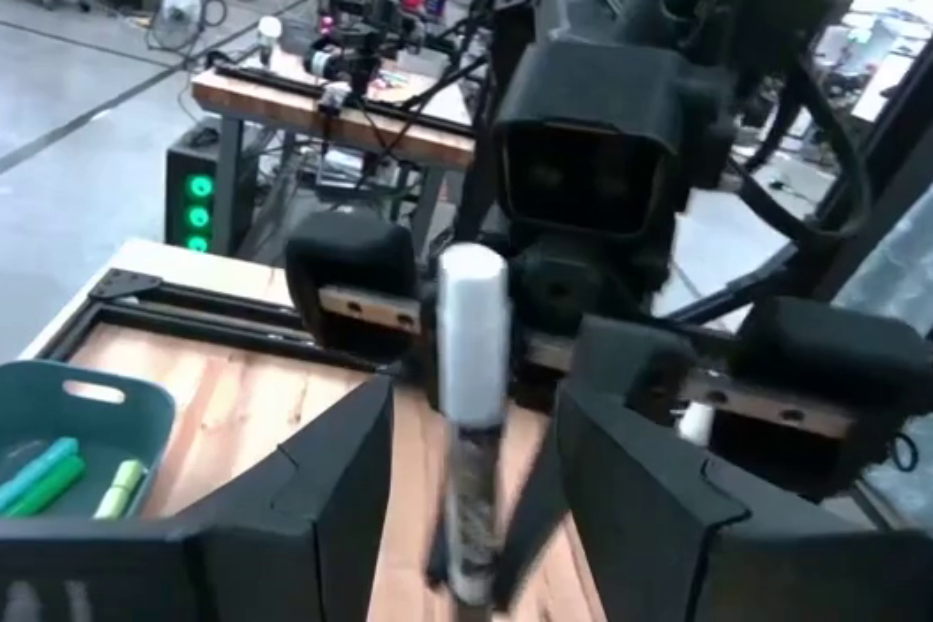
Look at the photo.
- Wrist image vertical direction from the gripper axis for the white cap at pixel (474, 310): up
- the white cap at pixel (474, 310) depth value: 12 cm
